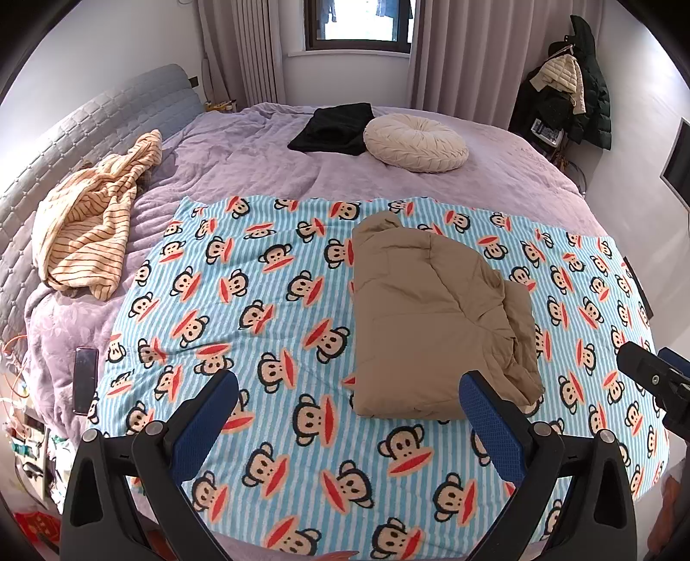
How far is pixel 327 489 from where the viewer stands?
313mm

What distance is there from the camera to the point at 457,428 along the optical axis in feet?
1.201

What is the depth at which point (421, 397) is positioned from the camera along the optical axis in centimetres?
32.9

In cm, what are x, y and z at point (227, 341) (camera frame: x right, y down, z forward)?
(-23.0, 9.0, 47.0)

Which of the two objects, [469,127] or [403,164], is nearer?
[403,164]

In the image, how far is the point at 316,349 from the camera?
0.467 metres

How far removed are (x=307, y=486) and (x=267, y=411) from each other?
5.44 inches

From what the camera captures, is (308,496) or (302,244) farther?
(302,244)

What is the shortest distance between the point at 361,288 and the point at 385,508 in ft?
1.176

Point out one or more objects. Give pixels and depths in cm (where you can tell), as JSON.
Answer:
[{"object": "phone", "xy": [84, 380]}, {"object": "bed", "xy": [242, 143], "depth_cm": 98.8}, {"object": "headboard", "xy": [86, 116]}, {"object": "round cushion", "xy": [416, 144], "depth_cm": 73.7}, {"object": "jacket", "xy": [431, 319], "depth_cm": 38.4}, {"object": "striped garment", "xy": [90, 220]}]

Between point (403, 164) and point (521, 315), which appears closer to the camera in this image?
point (521, 315)

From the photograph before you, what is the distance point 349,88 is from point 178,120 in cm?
113.7

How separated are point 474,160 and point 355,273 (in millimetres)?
786

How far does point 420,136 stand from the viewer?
2.465 feet

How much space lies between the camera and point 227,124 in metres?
1.045

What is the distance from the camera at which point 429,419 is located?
0.379 meters

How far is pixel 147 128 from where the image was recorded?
75.0 cm

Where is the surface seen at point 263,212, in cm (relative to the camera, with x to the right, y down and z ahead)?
(-22.1, -21.5, 65.9)
